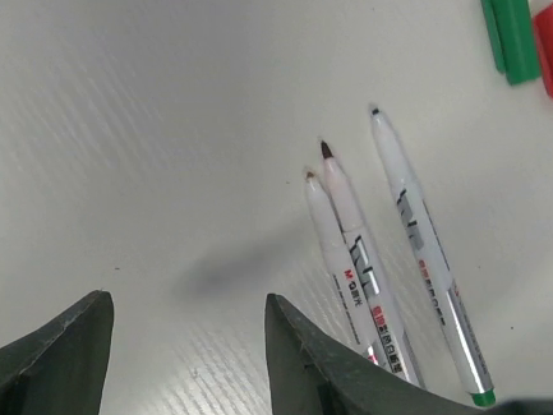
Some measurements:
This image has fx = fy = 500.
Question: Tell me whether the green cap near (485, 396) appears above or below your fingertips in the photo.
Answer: below

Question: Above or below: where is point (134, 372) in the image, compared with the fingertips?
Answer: below

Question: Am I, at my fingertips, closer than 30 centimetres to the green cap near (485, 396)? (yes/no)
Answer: yes

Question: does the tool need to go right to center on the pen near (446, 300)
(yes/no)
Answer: yes

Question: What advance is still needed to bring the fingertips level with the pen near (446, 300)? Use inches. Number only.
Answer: 1.2

